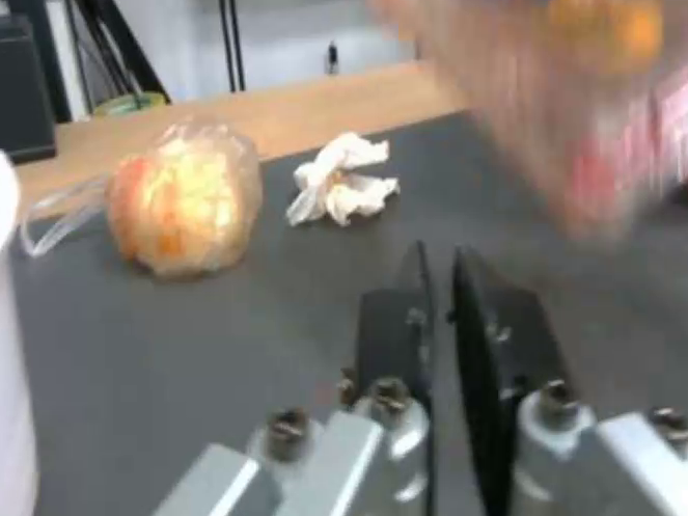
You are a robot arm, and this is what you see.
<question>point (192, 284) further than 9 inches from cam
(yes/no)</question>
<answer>yes</answer>
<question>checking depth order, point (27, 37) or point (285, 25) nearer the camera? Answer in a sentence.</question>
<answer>The nearer one is point (27, 37).</answer>
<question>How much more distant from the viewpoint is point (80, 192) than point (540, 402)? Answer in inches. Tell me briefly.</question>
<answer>Roughly 14.9 inches.</answer>
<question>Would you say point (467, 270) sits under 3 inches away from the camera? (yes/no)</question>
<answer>no</answer>
